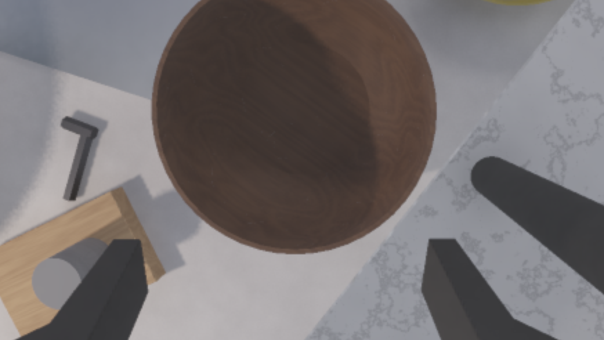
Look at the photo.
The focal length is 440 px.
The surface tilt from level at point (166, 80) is 87°.
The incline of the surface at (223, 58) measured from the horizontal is 53°.
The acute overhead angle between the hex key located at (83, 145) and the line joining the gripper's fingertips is 71°.
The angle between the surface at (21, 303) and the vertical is 90°.
